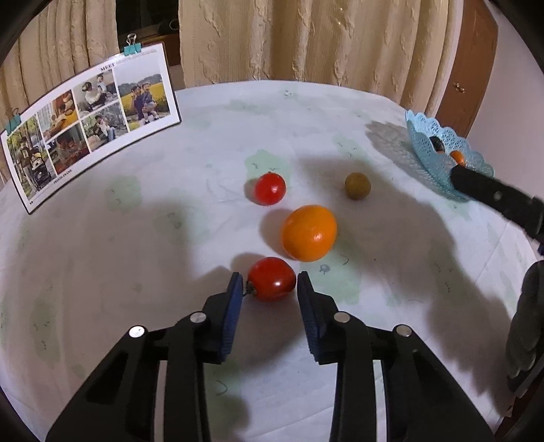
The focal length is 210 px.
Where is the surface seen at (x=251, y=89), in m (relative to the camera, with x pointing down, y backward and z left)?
(-0.261, -0.343, 0.036)

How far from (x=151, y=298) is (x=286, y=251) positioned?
0.097 metres

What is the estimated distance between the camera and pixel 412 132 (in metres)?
0.220

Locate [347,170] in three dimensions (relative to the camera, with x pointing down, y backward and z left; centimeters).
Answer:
(-6.0, -21.6, -8.6)

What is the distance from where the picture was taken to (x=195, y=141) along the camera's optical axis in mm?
237

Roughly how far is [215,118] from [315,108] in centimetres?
17.7

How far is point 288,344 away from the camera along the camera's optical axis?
10.9 cm

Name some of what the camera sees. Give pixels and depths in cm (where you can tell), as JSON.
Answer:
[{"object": "clipped photo card", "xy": [88, 122]}, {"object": "basket", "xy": [428, 153], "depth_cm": 20.1}, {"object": "wooden door", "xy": [469, 68]}, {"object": "small brown fruit", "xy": [357, 185], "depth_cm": 17.8}]

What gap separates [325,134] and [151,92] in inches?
10.20

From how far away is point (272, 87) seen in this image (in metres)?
0.358

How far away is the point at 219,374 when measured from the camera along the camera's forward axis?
0.310ft

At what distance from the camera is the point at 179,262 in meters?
0.137

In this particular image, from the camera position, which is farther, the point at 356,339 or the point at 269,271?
the point at 269,271

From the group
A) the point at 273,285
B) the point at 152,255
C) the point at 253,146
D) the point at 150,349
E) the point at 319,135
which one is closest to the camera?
the point at 150,349

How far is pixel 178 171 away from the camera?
199mm

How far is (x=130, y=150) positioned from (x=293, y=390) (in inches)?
12.40

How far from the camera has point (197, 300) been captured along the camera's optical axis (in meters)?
0.122

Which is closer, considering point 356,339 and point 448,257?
point 356,339
